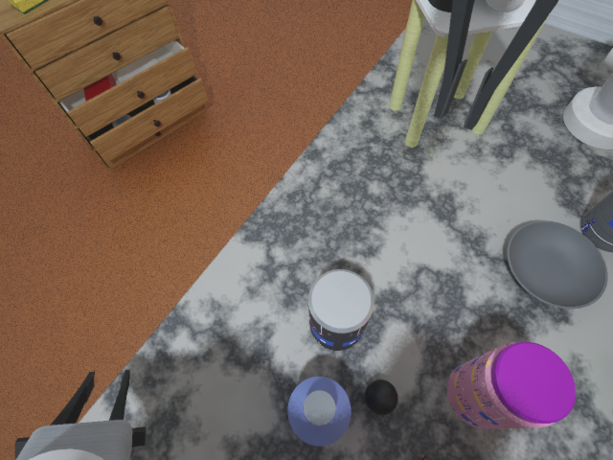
### Now find how far the surface at (126, 116) is from the ball @ (381, 397).
A: 157.6 cm B: 111.3 cm
A

### Now find how far the bowl @ (557, 264) is from the can @ (339, 309).
A: 35.3 cm B: 52.7 cm C: 78.7 cm D: 23.6 cm
A

### Now find how far the jar @ (512, 388) is from the surface at (514, 57).
A: 53.8 cm B: 103.2 cm C: 28.1 cm D: 14.7 cm
C

### Now find how far the surface at (325, 407) is from the surface at (340, 379).
A: 9.0 cm B: 14.0 cm
B

### Now find how far the surface at (334, 326) is from the surface at (411, 58).
A: 11.2 cm B: 22.3 cm C: 87.7 cm D: 44.2 cm
D

